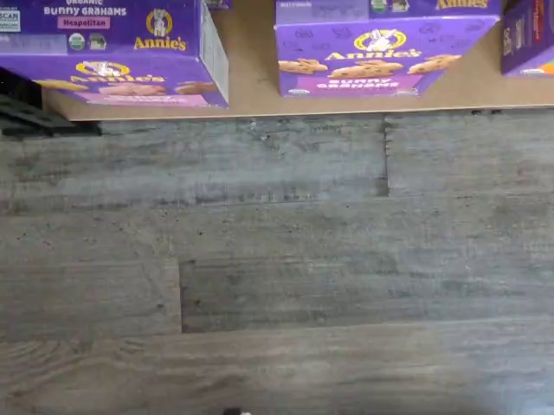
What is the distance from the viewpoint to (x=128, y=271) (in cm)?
59.1

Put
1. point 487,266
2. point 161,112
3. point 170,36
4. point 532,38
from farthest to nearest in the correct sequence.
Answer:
point 487,266 → point 161,112 → point 532,38 → point 170,36

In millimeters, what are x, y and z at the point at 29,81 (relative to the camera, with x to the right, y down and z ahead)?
(-240, -128, 496)

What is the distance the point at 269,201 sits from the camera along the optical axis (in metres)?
0.589

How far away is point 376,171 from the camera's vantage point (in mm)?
589

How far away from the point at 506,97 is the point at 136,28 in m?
0.370

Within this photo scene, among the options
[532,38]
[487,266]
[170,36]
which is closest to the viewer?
[170,36]

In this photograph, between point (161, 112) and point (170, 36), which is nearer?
point (170, 36)

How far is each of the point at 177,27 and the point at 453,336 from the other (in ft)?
1.460

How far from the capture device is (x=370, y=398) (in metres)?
0.587

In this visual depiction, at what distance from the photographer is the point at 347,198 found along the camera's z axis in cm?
58.8

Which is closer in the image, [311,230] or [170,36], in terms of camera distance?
[170,36]

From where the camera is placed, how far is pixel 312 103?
0.519m

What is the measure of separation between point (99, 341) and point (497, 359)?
446 mm

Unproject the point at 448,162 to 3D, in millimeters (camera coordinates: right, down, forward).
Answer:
(185, -61, 588)

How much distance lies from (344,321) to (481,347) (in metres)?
0.156

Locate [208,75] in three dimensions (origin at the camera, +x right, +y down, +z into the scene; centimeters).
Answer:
(-5.4, -10.1, 37.2)

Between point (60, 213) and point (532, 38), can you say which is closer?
point (532, 38)

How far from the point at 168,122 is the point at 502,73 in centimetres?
35.6

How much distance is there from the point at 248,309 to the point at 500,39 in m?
0.384

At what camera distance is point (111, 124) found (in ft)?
1.946

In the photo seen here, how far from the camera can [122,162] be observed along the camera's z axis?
592 millimetres

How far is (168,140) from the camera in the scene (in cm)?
59.2
